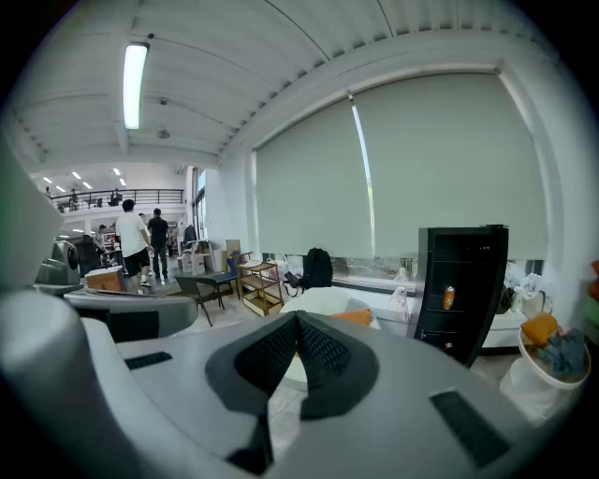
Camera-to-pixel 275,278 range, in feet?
approx. 5.8 ft

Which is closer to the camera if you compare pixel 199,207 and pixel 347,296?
pixel 347,296

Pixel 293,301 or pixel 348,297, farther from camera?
pixel 293,301

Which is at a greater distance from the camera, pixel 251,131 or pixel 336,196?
pixel 251,131

